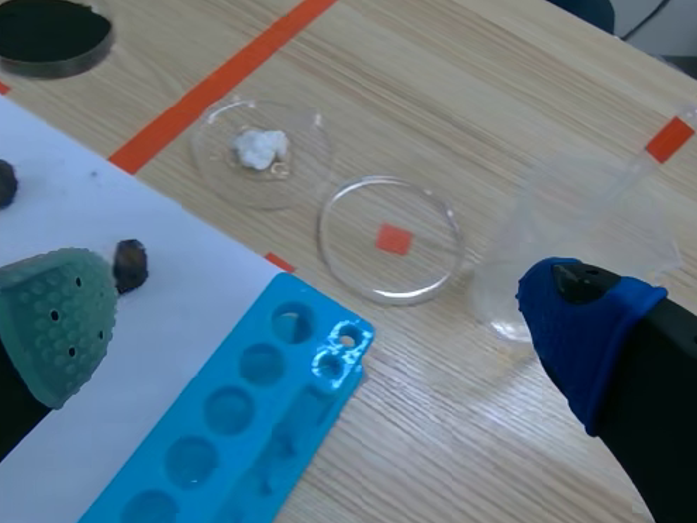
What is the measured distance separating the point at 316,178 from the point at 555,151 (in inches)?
7.48

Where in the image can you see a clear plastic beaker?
(587, 229)

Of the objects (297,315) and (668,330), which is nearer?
(668,330)

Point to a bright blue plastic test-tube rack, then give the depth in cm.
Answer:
(221, 463), 20.0 cm

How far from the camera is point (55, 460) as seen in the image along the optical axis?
256mm

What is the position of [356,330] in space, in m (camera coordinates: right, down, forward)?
(0.004, 0.029, 0.234)

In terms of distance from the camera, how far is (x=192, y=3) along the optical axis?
423 mm

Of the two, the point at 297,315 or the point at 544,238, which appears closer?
the point at 297,315

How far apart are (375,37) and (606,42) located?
0.224 metres

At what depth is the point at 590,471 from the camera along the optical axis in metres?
0.297

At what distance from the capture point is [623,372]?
90 mm

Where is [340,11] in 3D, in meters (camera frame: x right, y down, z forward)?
(-0.007, -0.204, 0.449)

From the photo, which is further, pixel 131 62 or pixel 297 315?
pixel 131 62

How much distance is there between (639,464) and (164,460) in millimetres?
162

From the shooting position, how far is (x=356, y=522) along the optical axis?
0.866 feet

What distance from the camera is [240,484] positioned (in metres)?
0.201

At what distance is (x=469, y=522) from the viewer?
0.273m

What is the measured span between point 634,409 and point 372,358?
0.736ft

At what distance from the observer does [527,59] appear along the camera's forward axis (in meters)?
0.463
